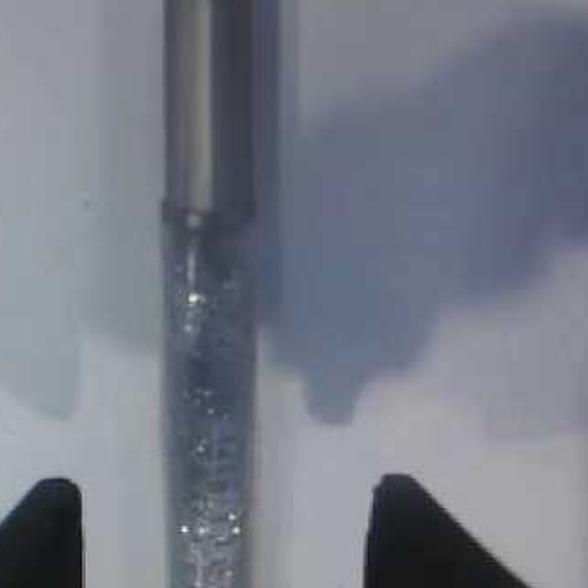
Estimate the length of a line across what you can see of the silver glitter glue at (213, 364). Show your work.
Real size ≈ 1.4 cm
Edges: (164, 364), (255, 364)
Size in pixels = 255 − 164 = 91 px
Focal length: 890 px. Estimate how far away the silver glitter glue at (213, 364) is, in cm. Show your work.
Depth = focal length × real size ÷ size in pixels = 890 × 1.4 ÷ 91 = 13.7 cm
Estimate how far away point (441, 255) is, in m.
0.137
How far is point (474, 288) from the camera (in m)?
0.138
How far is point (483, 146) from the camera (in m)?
0.131
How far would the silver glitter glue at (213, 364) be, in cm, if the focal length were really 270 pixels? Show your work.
Depth = focal length × real size ÷ size in pixels = 270 × 1.4 ÷ 91 = 4.2 cm
